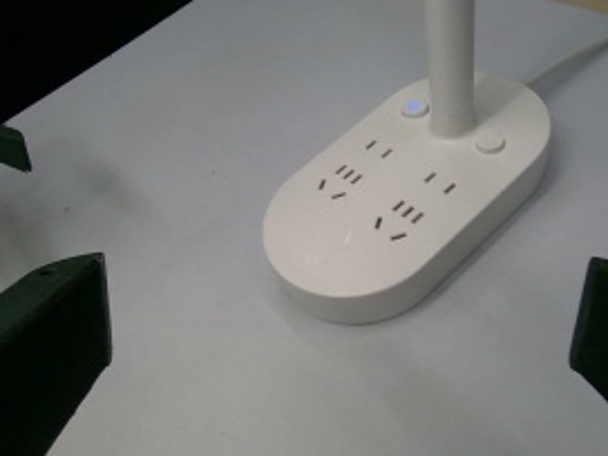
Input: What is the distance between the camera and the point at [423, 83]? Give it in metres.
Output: It's about 0.306 m away.
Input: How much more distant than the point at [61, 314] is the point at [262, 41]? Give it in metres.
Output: My estimate is 0.371 m.
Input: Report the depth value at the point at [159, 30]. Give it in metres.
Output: Maybe 0.517 m.
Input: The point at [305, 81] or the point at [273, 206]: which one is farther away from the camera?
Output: It's the point at [305, 81].
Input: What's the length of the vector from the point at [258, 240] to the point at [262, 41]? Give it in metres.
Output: It comes to 0.229 m.
